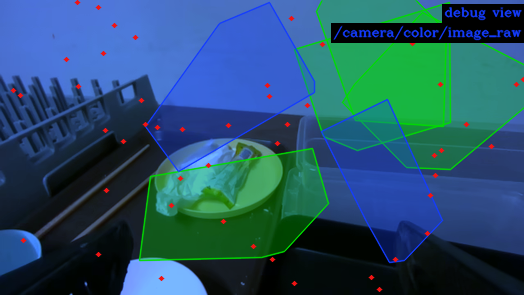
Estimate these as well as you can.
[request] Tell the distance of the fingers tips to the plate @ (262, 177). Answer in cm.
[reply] 29.6
